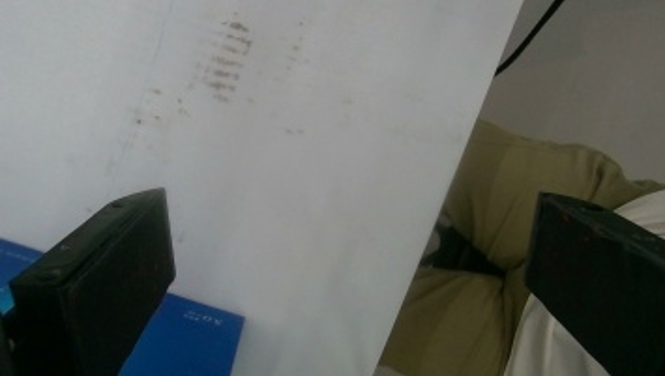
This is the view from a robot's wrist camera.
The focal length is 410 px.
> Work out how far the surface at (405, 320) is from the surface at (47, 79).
about 19.2 inches
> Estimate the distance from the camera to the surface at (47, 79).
about 12.7 inches
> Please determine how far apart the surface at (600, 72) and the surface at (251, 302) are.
about 44.4 inches
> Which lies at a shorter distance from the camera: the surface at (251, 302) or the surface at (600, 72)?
the surface at (251, 302)
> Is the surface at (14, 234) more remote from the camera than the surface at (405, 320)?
no
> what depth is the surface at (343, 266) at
about 14.7 inches
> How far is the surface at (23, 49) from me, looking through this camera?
about 12.5 inches
